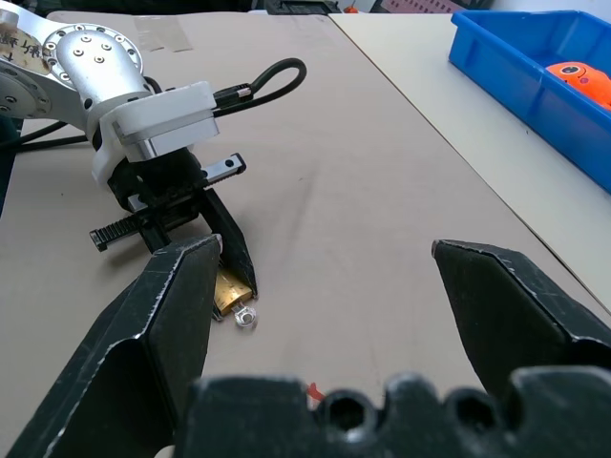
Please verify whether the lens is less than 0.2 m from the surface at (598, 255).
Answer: no
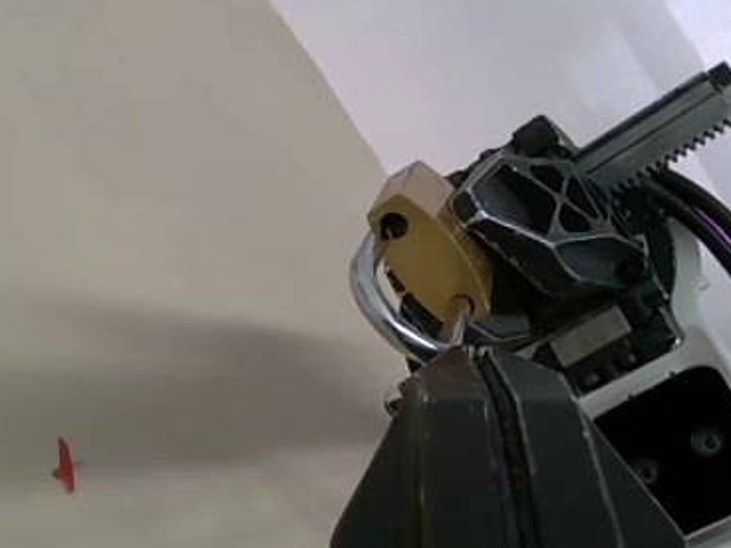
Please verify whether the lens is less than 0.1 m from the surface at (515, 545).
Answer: yes
